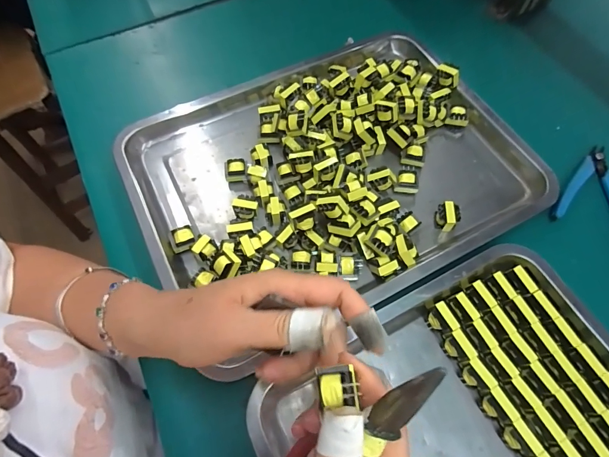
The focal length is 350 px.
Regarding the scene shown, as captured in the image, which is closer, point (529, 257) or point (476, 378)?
point (476, 378)

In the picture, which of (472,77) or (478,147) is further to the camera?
(472,77)

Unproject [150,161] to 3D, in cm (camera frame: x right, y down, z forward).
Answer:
(-16.9, -7.3, 38.9)

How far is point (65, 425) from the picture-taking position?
20.7 centimetres

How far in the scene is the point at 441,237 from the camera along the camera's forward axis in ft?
1.16

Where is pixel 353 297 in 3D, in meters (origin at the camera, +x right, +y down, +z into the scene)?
(0.029, 0.041, 0.211)

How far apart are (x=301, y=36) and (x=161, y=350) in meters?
0.49

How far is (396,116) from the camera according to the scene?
0.38 metres

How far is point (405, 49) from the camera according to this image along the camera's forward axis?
465 mm

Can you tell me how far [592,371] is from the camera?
279 millimetres

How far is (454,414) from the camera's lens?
0.28 meters

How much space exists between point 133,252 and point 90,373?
0.395ft

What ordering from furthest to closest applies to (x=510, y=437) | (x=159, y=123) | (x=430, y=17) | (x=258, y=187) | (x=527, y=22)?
(x=430, y=17)
(x=527, y=22)
(x=159, y=123)
(x=258, y=187)
(x=510, y=437)

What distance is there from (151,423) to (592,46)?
66.5 cm

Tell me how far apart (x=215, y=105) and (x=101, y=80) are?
17.3 cm

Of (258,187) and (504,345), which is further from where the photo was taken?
(258,187)

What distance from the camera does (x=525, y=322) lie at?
29.7 centimetres

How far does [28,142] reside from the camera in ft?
4.03

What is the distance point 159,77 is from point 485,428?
52.6cm

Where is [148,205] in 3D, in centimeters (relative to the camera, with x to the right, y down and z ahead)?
(-16.0, -2.3, 36.5)

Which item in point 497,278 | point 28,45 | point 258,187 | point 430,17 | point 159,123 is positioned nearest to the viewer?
point 497,278

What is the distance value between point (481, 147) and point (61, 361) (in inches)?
17.27

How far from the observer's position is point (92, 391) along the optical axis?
9.09 inches
